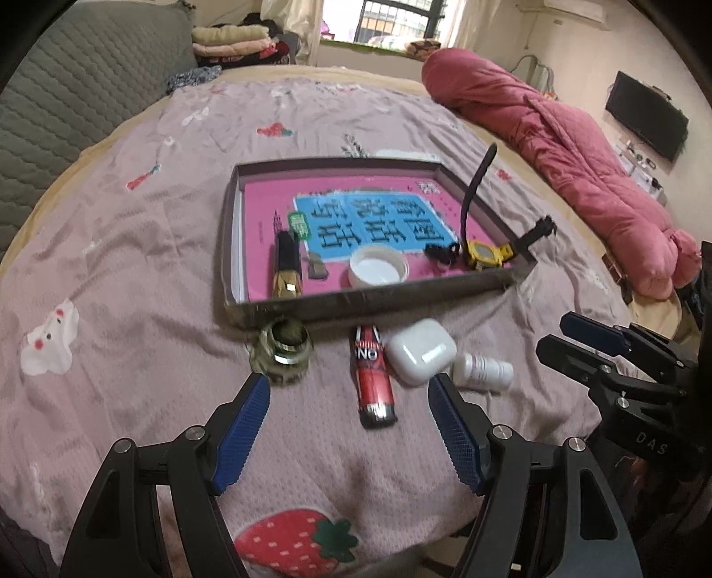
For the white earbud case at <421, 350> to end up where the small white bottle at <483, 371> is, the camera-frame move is 0.048m to the right, 0.016m down and 0.013m back.
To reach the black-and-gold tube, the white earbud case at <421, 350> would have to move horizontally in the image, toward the left.
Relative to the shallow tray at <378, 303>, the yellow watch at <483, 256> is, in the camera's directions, 0.114m to the right, 0.048m up and 0.045m forward.
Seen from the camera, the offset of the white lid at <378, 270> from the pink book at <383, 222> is 0.012m to the left, 0.061m down and 0.061m back.
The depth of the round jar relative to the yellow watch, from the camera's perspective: closer.
